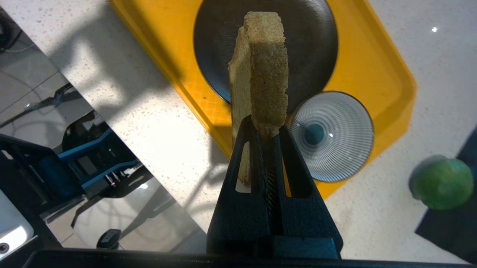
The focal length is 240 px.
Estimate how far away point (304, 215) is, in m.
0.078
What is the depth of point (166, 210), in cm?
95.6
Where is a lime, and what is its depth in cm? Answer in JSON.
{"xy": [441, 182], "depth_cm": 34.3}
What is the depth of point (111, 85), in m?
0.311
